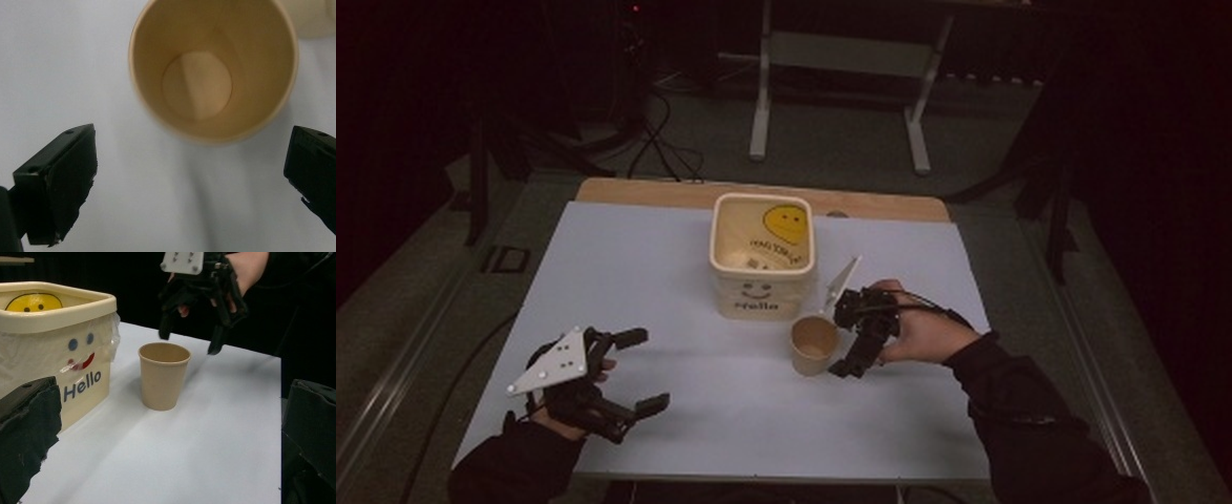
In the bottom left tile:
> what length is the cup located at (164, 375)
10.1 centimetres
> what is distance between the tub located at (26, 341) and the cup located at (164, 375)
16.1 centimetres
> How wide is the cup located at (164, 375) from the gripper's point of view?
5.8 centimetres
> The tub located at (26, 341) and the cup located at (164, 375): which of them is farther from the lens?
The cup
